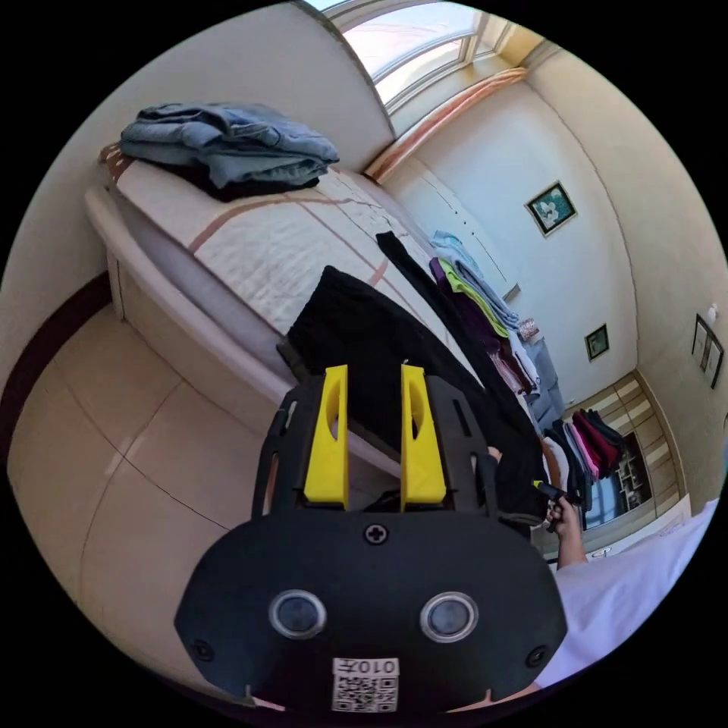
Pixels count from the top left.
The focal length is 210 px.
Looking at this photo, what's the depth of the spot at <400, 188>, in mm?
approx. 2309 mm
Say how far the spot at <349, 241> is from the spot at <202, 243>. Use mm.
approx. 309 mm
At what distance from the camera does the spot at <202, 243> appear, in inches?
approx. 8.6 in
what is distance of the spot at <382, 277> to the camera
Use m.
approx. 0.456 m
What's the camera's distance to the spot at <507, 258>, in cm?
approx. 259.5 cm
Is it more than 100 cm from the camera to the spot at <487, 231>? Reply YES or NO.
YES
